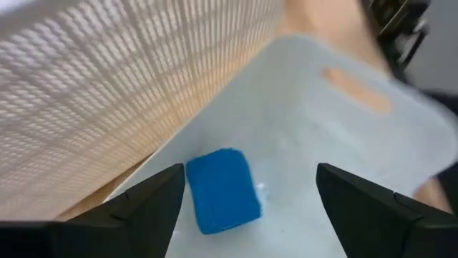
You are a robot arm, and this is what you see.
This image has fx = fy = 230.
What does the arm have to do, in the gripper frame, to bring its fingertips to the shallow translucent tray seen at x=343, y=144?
Right 4.0 in, down 1.4 in and forward 4.5 in
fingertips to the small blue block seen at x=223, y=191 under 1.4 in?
No
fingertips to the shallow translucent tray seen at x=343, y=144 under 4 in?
No
